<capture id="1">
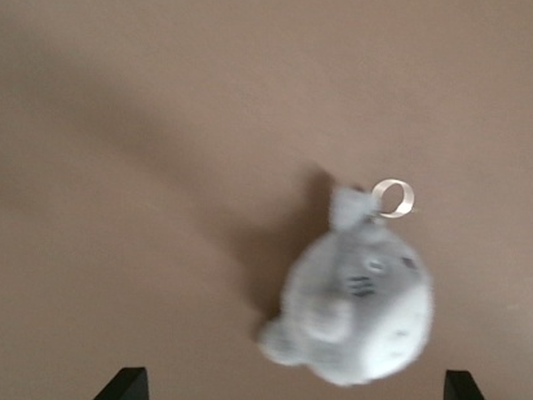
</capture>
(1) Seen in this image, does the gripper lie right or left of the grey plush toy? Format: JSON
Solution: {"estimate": "left"}
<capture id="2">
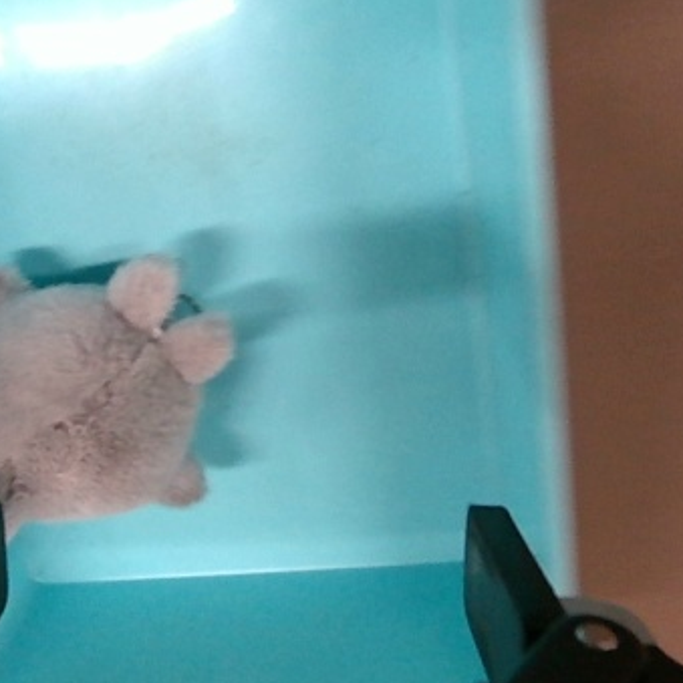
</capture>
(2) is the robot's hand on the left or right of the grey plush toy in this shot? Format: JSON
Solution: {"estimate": "right"}
